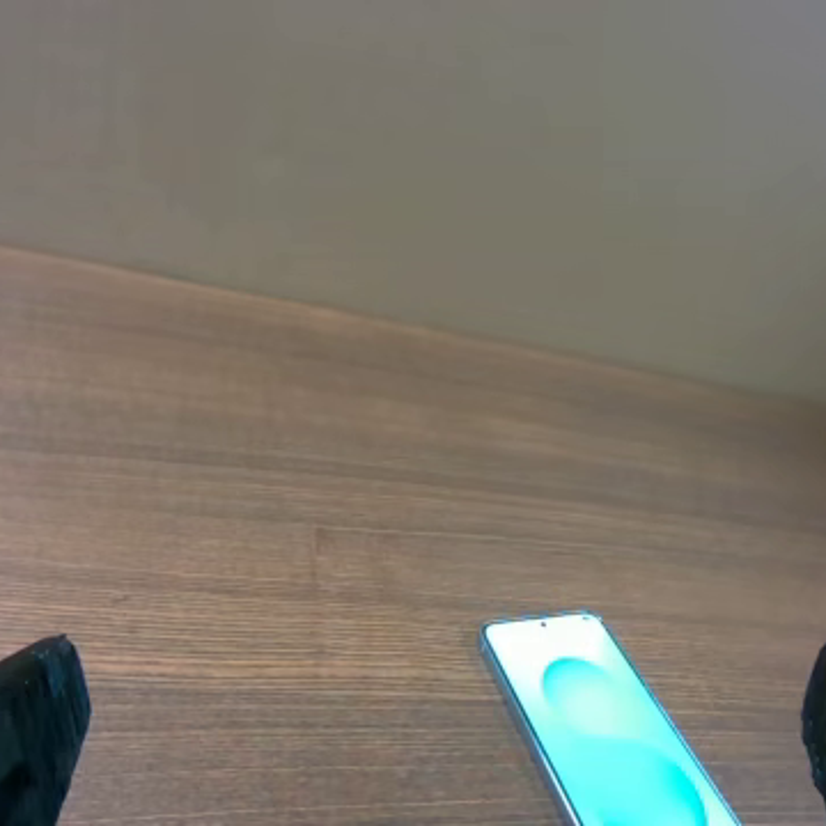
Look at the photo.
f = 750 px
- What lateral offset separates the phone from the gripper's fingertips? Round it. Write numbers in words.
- three inches to the right
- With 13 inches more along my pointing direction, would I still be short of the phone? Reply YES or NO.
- NO
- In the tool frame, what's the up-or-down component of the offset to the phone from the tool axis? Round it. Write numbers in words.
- eight inches down
